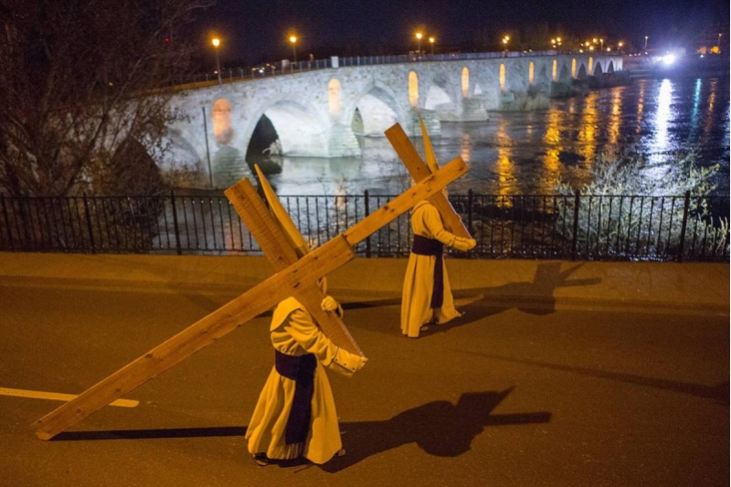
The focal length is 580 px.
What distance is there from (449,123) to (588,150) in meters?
25.3

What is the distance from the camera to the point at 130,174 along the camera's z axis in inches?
643

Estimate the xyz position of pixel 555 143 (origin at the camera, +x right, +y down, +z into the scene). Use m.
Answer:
(13.78, -7.24, 42.16)

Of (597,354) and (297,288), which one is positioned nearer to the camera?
(297,288)

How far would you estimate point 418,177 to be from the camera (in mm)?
4969

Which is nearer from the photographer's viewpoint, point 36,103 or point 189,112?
point 36,103

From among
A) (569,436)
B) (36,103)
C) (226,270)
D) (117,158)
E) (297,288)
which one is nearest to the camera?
(297,288)

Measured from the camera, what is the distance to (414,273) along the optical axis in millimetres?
6035

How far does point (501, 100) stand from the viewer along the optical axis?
69.1 m

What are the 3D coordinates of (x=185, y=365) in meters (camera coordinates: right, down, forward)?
(-1.75, 1.19, 5.67)

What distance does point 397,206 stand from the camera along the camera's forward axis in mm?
3342

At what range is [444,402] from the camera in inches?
195

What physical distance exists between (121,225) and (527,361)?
12.9 m

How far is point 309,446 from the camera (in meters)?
3.99

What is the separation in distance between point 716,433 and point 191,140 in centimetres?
3020

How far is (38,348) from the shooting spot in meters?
6.11

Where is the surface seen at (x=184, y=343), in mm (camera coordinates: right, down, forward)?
(-1096, 602, 3506)

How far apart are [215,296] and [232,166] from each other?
91.2ft

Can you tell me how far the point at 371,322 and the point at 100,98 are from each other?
10.5 m

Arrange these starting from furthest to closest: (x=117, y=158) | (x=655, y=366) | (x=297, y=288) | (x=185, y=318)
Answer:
(x=117, y=158) > (x=185, y=318) > (x=655, y=366) > (x=297, y=288)

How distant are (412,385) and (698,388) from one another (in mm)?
2506

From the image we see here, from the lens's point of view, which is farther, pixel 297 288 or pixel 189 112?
pixel 189 112

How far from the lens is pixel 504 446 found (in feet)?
14.1
